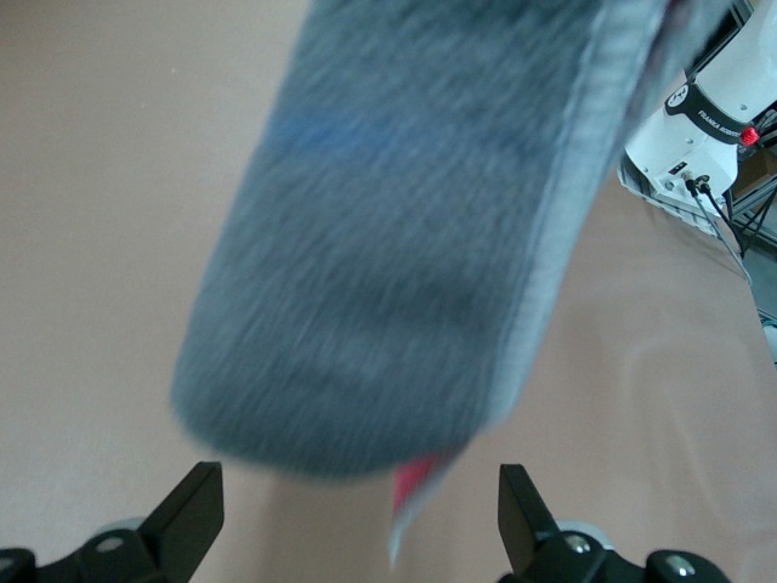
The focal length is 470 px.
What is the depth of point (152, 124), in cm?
47.2
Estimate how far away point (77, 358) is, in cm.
34.1
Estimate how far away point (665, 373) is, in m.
0.592
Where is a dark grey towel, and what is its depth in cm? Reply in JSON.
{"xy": [441, 145], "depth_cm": 13.7}
